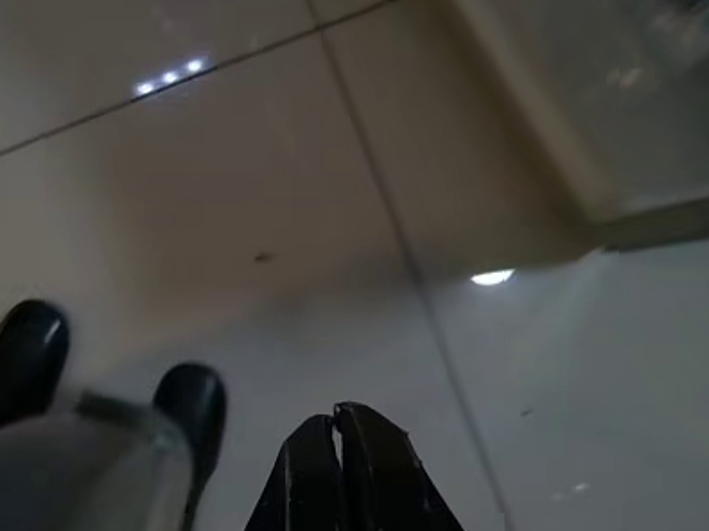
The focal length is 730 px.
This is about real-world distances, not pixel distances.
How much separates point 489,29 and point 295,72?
17.1cm

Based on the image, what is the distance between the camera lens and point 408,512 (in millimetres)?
78

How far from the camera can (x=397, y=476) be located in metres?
0.083

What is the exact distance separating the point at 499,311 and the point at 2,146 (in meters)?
0.480

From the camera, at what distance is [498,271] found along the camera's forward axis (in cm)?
65.8

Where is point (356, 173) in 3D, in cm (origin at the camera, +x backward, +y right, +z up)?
(-65.4, 0.0, 8.2)

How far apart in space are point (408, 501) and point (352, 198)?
0.581 m

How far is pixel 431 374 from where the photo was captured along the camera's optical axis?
2.141 ft

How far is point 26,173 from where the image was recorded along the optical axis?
0.647 metres

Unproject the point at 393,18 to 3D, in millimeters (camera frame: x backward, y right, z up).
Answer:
(-660, 33, 218)

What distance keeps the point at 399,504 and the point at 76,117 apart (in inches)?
25.67

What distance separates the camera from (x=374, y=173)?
65.5cm

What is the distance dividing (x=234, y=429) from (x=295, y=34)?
1.178ft

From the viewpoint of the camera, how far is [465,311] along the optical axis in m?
0.655

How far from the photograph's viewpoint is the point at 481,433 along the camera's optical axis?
0.654m

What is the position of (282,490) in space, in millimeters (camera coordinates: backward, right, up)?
(-85, -9, -27)

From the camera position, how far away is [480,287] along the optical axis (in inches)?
25.85
